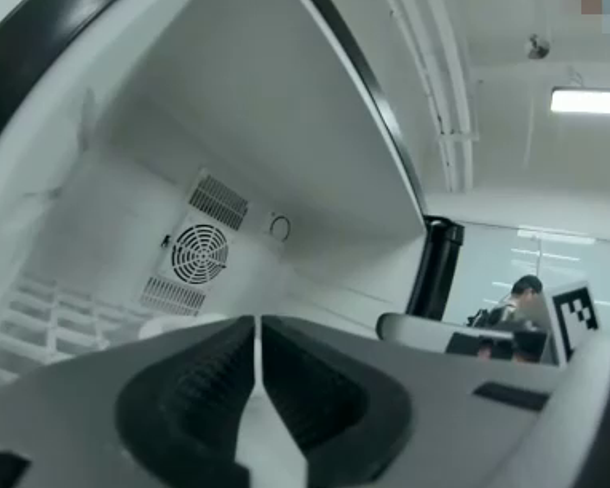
Relative to the camera, the surface at 56,211 sits at a depth of 153 mm.
From the viewpoint of this photo, the surface at 470,136 is 1750 mm away.
The segment joining the surface at 264,152 and the surface at 262,233 has a length of 148 mm.
